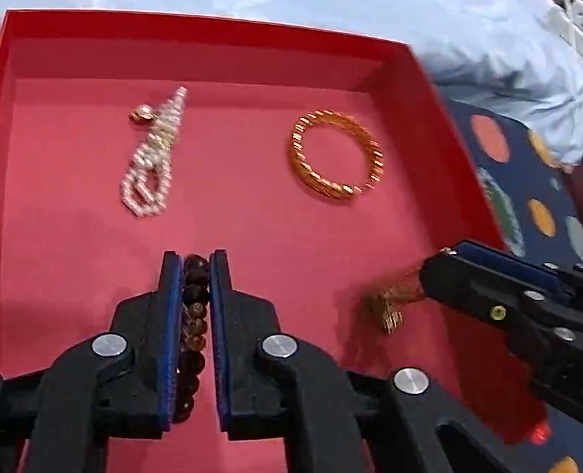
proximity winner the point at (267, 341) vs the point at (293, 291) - the point at (267, 341)
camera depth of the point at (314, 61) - 0.242 m
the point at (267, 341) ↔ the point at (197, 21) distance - 0.169 m
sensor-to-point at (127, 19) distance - 0.174 m
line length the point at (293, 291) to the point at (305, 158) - 0.077 m
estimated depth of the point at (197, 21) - 0.189 m
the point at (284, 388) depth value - 0.080 m
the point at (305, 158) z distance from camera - 0.239 m
